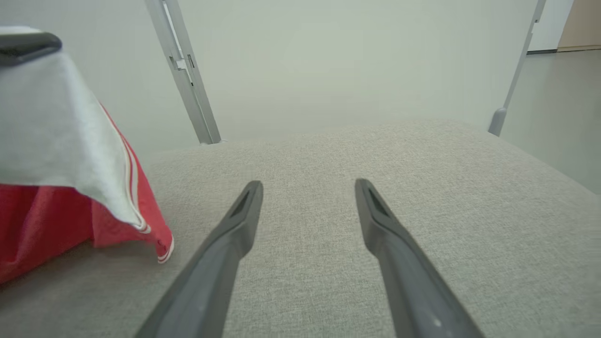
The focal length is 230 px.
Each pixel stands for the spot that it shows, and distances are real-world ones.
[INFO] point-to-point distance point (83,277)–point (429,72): 33.6in
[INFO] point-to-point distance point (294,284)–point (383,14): 26.8in
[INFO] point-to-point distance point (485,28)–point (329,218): 30.2in
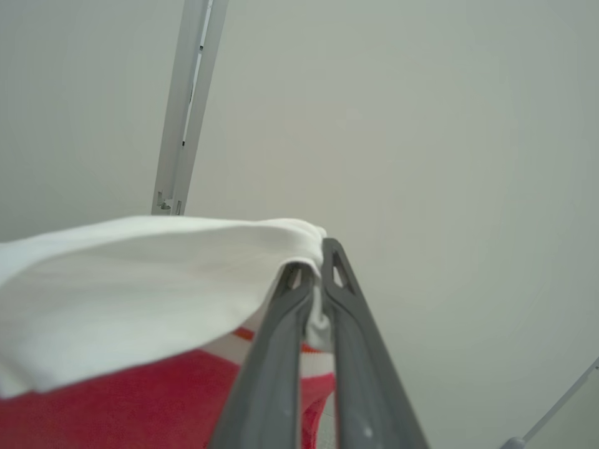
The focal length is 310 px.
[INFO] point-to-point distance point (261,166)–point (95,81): 14.5in
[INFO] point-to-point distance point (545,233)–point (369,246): 13.3in
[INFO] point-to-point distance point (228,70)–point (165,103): 5.7in
